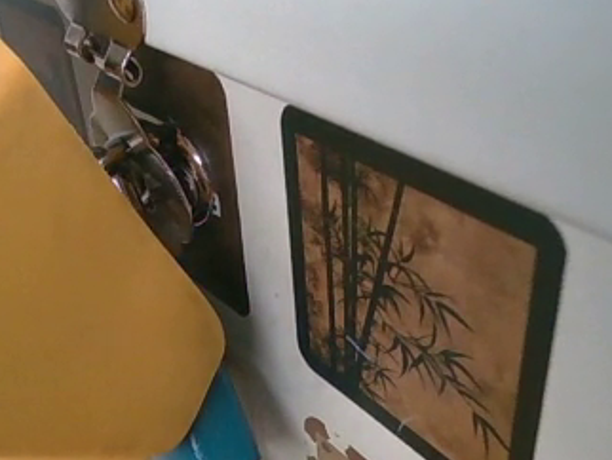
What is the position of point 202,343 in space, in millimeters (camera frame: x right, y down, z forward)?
(-11, 12, 76)

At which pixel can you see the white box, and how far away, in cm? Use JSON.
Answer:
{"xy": [557, 73], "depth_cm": 3.9}

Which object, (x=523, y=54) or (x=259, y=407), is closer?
(x=523, y=54)

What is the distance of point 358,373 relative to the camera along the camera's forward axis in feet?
0.220

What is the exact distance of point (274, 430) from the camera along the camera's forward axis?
3.50 inches

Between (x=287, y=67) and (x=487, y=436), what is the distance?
3.1cm

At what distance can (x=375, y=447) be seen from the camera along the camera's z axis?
0.233 feet

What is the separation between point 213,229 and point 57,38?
30 millimetres

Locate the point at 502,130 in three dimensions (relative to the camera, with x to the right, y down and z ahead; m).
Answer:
(0.011, -0.005, 0.043)

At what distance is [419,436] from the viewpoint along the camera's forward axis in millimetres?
64

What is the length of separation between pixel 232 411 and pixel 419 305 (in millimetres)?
32

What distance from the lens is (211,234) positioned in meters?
0.079

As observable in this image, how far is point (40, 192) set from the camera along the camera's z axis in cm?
6.1

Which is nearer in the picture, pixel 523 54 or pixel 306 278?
pixel 523 54

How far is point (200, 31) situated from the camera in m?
0.062

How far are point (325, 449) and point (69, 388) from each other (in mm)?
29

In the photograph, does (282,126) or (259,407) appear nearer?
(282,126)

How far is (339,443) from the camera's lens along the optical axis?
0.251 feet
